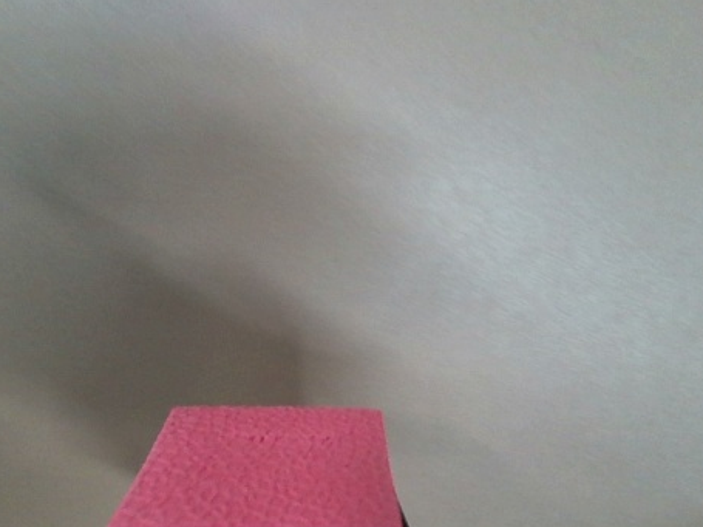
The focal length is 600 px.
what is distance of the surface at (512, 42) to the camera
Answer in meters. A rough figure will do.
0.20 meters or so.
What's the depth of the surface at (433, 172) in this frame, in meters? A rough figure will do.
It's about 0.21 meters away.
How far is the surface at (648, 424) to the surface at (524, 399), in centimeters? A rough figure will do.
roughly 5 centimeters
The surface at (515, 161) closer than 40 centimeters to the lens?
Yes.
